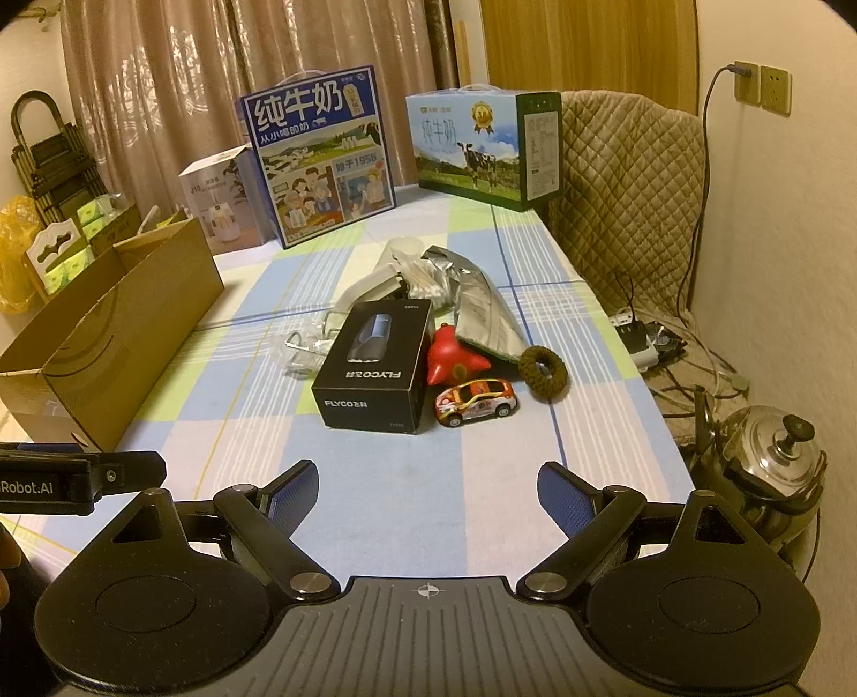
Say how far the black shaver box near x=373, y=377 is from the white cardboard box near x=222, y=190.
about 540 mm
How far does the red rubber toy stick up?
about 42 mm
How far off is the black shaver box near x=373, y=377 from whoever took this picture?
about 304 mm
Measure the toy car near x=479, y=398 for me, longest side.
about 63 mm
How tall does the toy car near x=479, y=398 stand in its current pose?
about 21 mm
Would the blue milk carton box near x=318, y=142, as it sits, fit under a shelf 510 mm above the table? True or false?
true
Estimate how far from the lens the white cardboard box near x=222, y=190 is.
about 591 mm
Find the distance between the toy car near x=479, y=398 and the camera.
about 307 mm
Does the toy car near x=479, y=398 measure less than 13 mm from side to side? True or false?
false
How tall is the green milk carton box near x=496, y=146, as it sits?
about 197 mm
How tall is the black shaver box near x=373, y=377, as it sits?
about 45 mm
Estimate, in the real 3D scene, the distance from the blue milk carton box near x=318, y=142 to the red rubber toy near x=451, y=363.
about 479 mm
